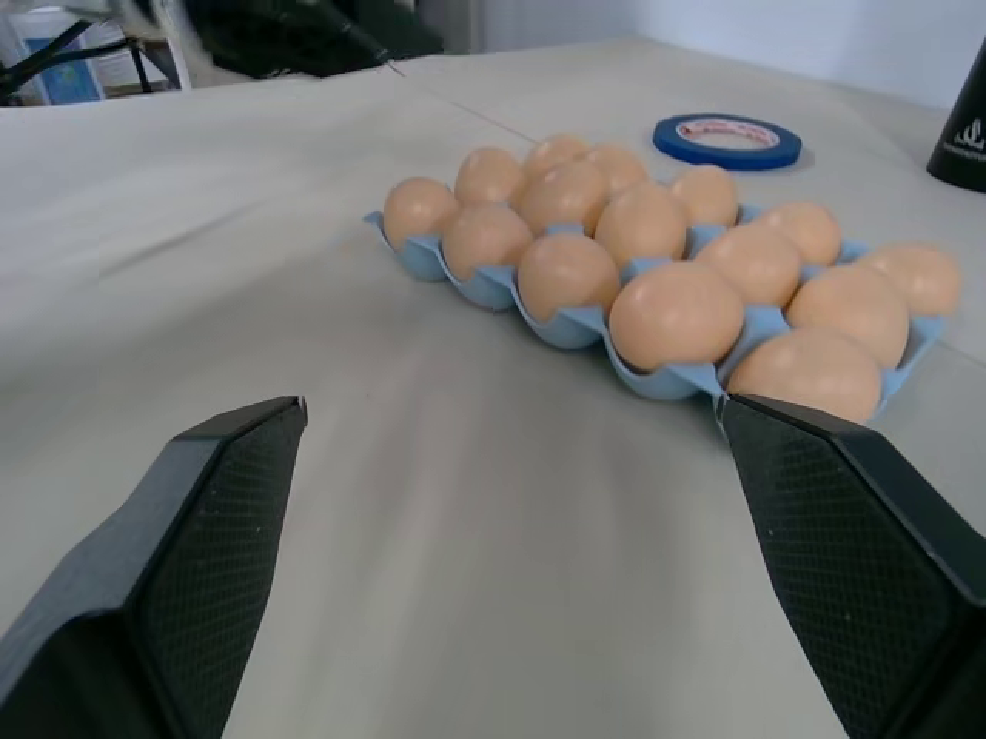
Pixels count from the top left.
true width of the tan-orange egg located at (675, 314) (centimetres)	5
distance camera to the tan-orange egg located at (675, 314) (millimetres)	222
